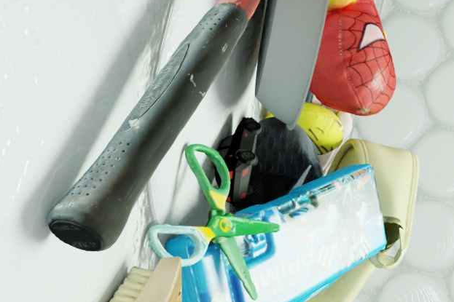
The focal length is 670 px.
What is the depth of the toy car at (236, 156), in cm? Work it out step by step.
Edges: (244, 117), (236, 206)
True size parallel to the image plane ≈ 7.9 cm
Apparent size = sqrt((244 - 236)^2 + (206 - 117)^2) = 89 px
Depth = focal length * true size / apparent size = 670 * 7.9 / 89 = 59.5 cm
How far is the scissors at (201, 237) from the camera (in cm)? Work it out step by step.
Edges: (147, 236), (255, 286)
True size parallel to the image plane ≈ 8.7 cm
Apparent size = sqrt((255 - 147)^2 + (286 - 236)^2) = 119 px
Depth = focal length * true size / apparent size = 670 * 8.7 / 119 = 49.0 cm
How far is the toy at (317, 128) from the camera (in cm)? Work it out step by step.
Edges: (304, 103), (339, 145)
True size parallel to the image plane ≈ 6.3 cm
Apparent size = sqrt((339 - 304)^2 + (145 - 103)^2) = 55 px
Depth = focal length * true size / apparent size = 670 * 6.3 / 55 = 76.7 cm
